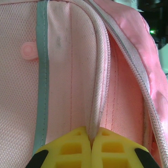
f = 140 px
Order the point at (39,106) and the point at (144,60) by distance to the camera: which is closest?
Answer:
The point at (144,60)
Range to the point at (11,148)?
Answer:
0.103 m
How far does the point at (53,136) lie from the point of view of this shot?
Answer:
0.106 m
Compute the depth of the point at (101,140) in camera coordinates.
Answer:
0.072 m
